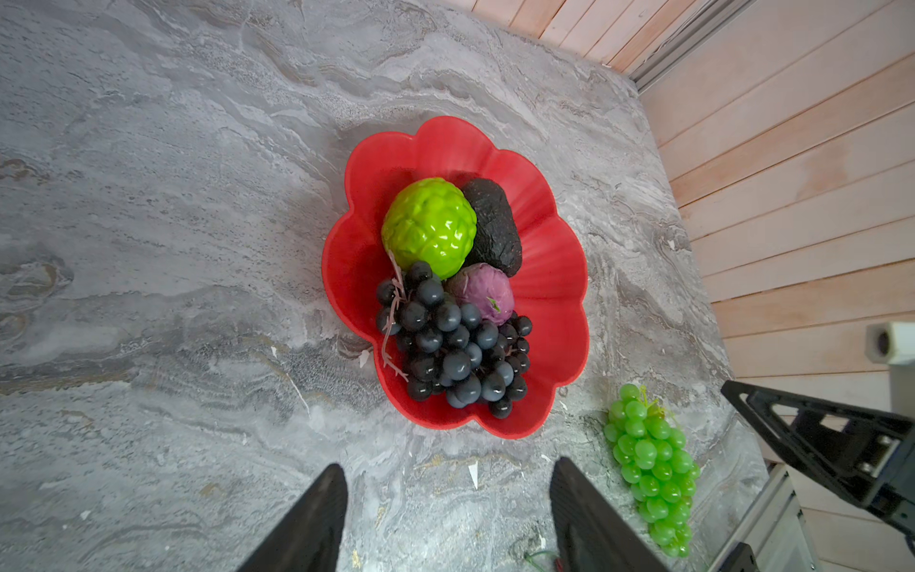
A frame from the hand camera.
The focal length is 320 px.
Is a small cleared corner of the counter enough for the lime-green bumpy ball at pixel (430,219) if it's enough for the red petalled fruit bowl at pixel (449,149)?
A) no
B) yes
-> B
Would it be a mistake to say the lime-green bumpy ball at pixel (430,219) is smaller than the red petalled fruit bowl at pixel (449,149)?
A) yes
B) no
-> B
